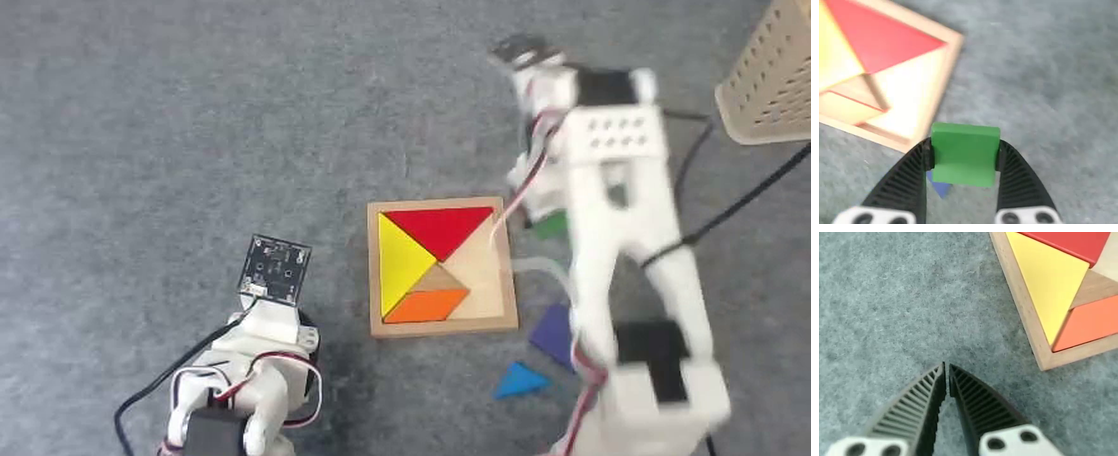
What is the distance between the spot at pixel (1071, 8) and the green square located at (965, 140), measured point to point?
=> 134 mm.
What is the distance between the spot at pixel (865, 121) and the spot at pixel (828, 157), measured point to point?
=> 65 mm.
What is the distance between the spot at pixel (1073, 210) and the spot at pixel (1056, 91), measured point to point?
=> 149 mm.
What is the distance between the spot at pixel (992, 42) and the spot at pixel (983, 32), measured point to point?
=> 11 mm.
Now determine: the spot at pixel (828, 157) or the green square located at (965, 140), which is farther from the camera?
=> The spot at pixel (828, 157).
